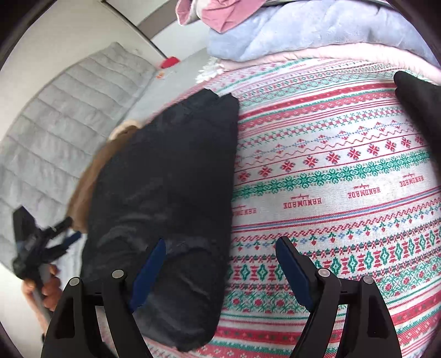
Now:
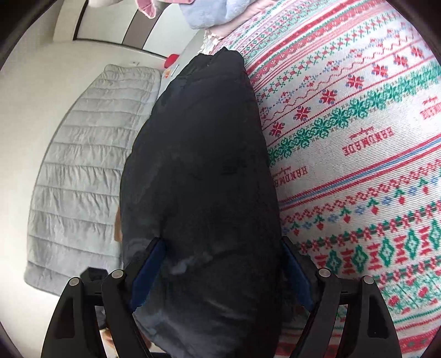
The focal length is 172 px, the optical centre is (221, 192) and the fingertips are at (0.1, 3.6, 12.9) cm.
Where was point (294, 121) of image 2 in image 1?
[258, 175]
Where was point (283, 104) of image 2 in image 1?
[254, 159]
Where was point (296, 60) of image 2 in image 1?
[277, 127]
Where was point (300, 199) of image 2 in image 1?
[247, 228]
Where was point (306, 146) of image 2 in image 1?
[260, 195]
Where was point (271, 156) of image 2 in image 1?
[234, 194]
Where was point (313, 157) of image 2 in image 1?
[262, 203]
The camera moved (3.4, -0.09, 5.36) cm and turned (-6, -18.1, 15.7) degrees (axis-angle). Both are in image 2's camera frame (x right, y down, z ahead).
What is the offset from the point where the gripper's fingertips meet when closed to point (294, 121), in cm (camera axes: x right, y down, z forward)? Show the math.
Same point in image 1: (258, 175)
Lens distortion: too large to triangulate
Estimated depth ~ 12.9 cm
Right of the camera ~ 6.4 cm
Down from the camera ~ -6.2 cm
From the fingertips = (right, down, depth) - fingertips = (6.4, -6.2, 12.9) - (0.1, 3.6, 12.9) = (6.3, -9.8, 0.0) cm
Between the fingers? no
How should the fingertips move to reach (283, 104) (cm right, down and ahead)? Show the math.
Same point in image 1: (254, 159)
Lens distortion: too large to triangulate
Estimated depth ~ 14.0 cm
Right of the camera ~ 6.0 cm
Down from the camera ~ -8.4 cm
From the fingertips = (right, down, depth) - fingertips = (6.0, -8.4, 14.0) - (0.1, 3.6, 12.9) = (5.9, -12.0, 1.1) cm
Between the fingers? no
